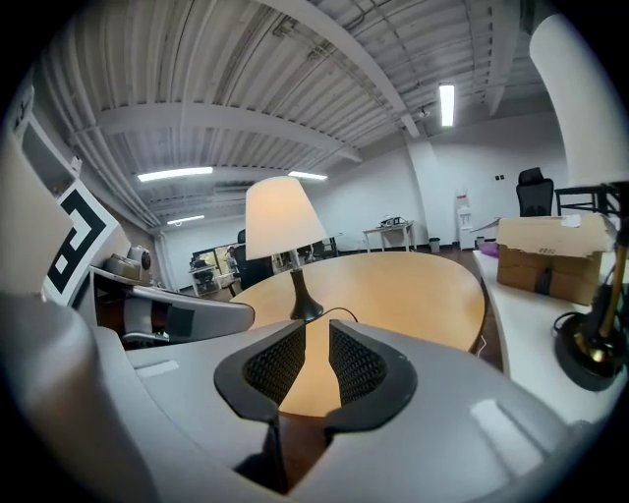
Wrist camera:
camera-to-point (270, 168) minus camera-to-point (449, 205) in cm? Number only. Answer: 125
Is it point (369, 123) or point (189, 207) that's closer to the camera? Answer: point (369, 123)
What depth would a depth sensor at the camera report for point (187, 264) in cm? Number only. Answer: 430
What distance is point (286, 114) from the camera at in cm? Number only. Answer: 194
What's the as-the-crow-flies distance from point (286, 114) to point (270, 168) in cm? Number only. Answer: 196
Report the depth value at point (292, 192). In cm, please. Number only. Answer: 32
How far apart, point to point, are point (187, 264) and point (449, 205) in cm? Number only. Answer: 785
